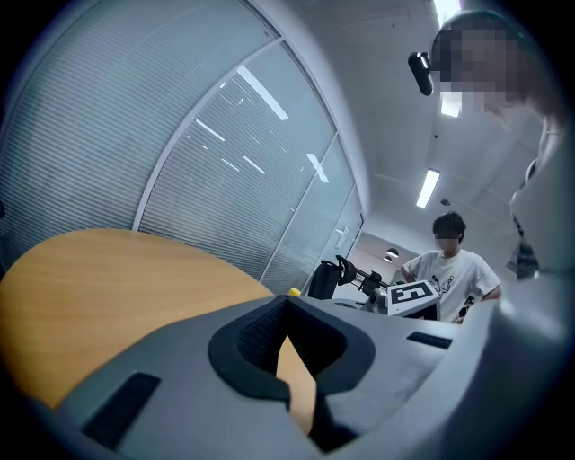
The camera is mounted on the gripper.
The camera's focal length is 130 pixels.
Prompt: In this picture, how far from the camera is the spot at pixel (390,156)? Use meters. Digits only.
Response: 2.26

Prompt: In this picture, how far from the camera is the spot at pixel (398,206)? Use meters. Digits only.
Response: 3.46

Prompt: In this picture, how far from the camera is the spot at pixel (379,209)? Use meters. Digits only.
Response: 3.73

